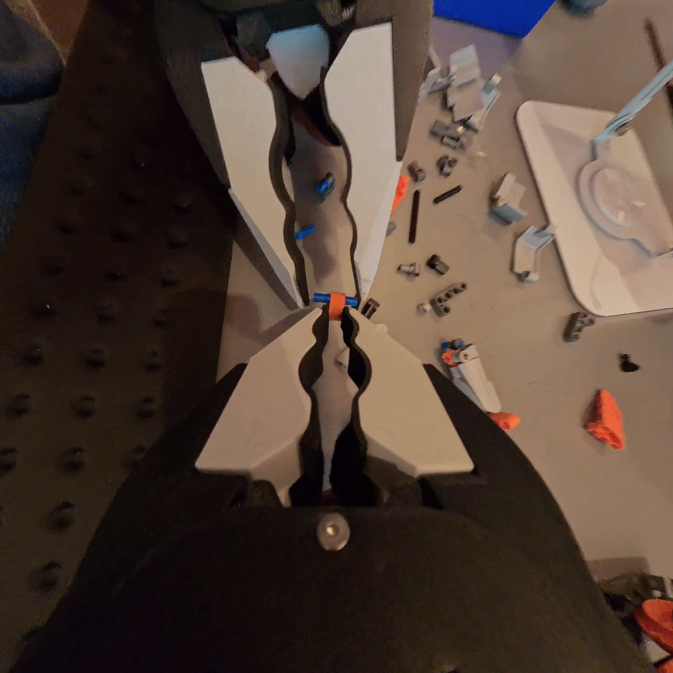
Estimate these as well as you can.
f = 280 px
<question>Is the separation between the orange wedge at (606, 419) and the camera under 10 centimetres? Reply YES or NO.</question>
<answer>NO</answer>
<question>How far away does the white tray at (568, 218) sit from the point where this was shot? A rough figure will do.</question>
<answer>The white tray at (568, 218) sits about 26 centimetres away.</answer>
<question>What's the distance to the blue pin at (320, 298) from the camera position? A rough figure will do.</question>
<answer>Somewhere near 15 centimetres.</answer>
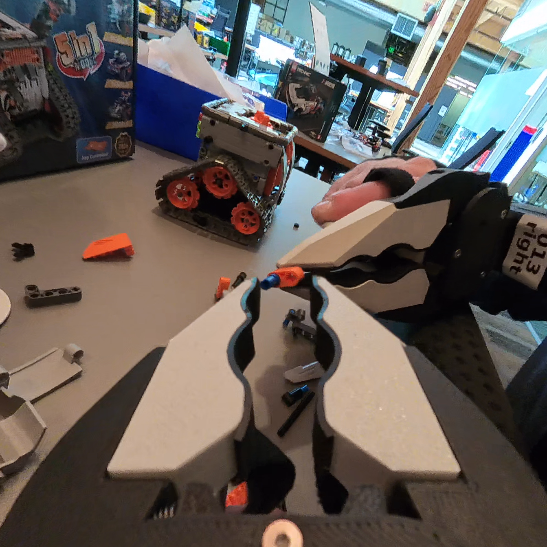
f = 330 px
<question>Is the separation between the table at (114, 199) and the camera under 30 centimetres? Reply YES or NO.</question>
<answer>NO</answer>
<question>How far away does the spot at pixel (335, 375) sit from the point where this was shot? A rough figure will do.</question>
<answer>The spot at pixel (335, 375) sits about 8 centimetres away.</answer>
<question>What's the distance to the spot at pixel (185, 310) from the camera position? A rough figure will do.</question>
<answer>Somewhere near 27 centimetres.</answer>
